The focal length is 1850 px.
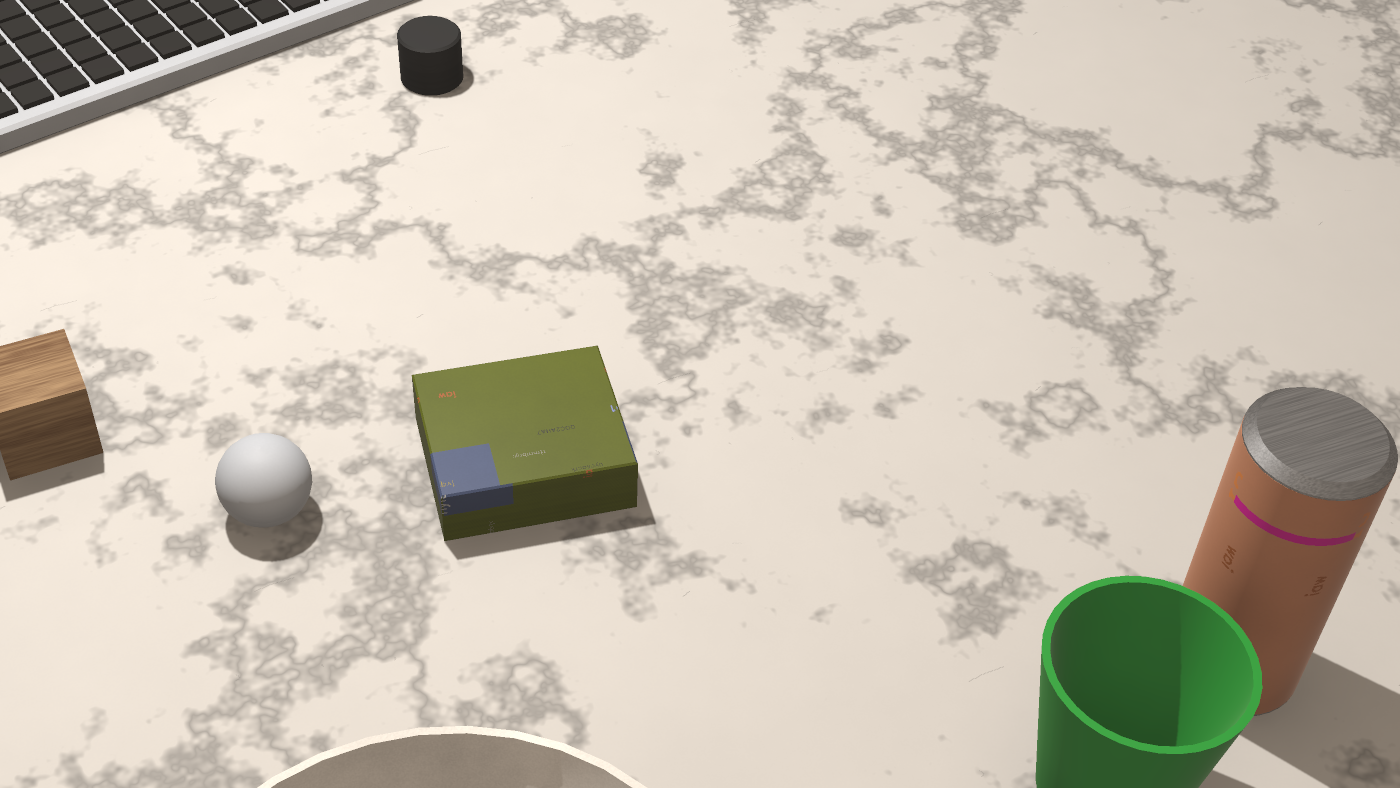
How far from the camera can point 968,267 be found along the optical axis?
89.5 cm

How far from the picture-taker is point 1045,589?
2.481ft

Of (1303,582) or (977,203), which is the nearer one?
(1303,582)

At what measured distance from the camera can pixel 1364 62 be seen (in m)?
1.032

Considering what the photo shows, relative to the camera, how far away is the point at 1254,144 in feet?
3.196

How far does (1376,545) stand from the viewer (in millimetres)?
781

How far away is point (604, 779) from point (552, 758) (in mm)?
19

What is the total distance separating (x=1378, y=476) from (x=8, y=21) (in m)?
0.723

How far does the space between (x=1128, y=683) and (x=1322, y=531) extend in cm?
9.8

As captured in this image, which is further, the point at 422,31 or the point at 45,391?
the point at 422,31

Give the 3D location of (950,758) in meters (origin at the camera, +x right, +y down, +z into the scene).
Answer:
(0.094, 0.137, 0.697)

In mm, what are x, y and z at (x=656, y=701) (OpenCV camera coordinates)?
(-17, 118, 709)

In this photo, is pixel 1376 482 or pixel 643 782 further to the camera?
pixel 643 782

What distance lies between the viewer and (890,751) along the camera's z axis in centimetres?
69.8

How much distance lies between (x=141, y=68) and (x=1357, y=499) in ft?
2.102

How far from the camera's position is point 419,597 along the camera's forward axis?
29.11 inches

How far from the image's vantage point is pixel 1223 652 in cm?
65.4
